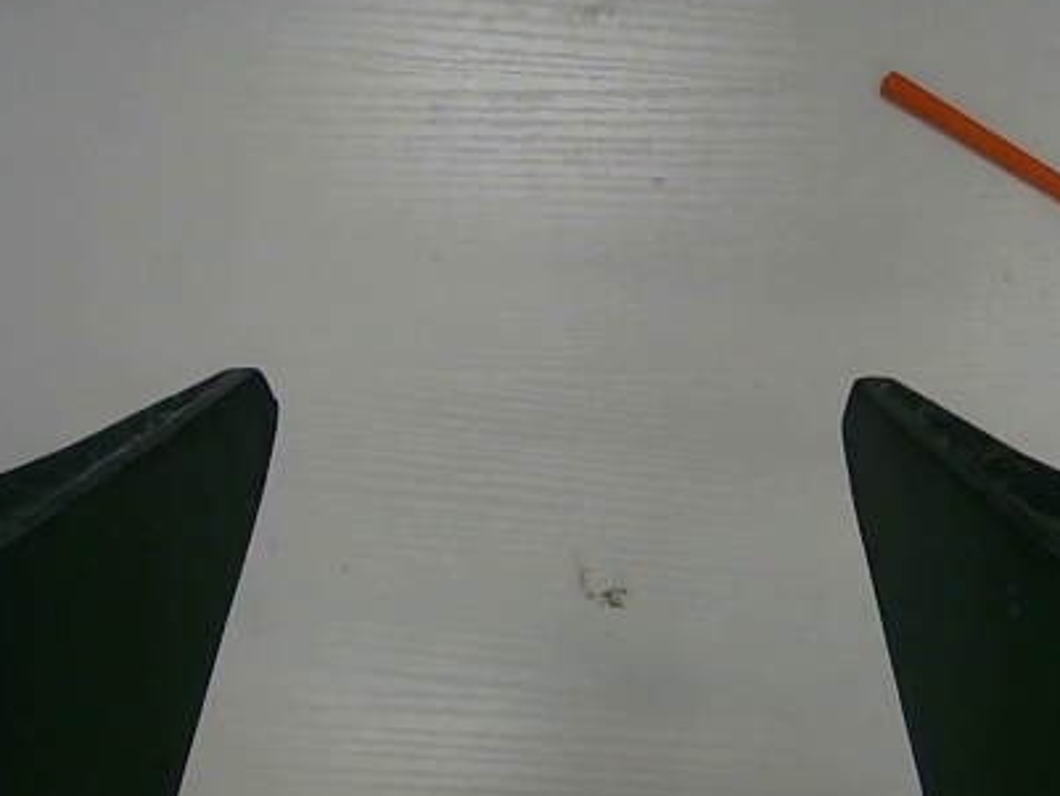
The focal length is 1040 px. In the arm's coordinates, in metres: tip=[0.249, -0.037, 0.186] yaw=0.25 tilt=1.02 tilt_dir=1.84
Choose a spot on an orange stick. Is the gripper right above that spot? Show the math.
Orange stick: at (902, 91)
Spot straight below the gripper: (594, 406)
Gap right in the image ≈ 0.096 m
Gap up in the image ≈ 0.098 m
Image right, in the arm's axes = (cos(yaw), sin(yaw)) = (cos(0.25), sin(0.25)) = (0.969, 0.247)
Image up, in the arm's axes = (-sin(yaw), cos(yaw)) = (-0.247, 0.969)
Move = gap right × image right + gap up × image up = 0.096 × (0.969, 0.247) + 0.098 × (-0.247, 0.969) = (0.069, 0.119) m
New position = tip + move = (0.249, -0.037) + (0.069, 0.119) = (0.318, 0.082) m
Distance to move = √(0.069² + 0.119²) = 0.138 m
Lined up (within 0.02 m)? 0.138 ≥ 0.02, so no
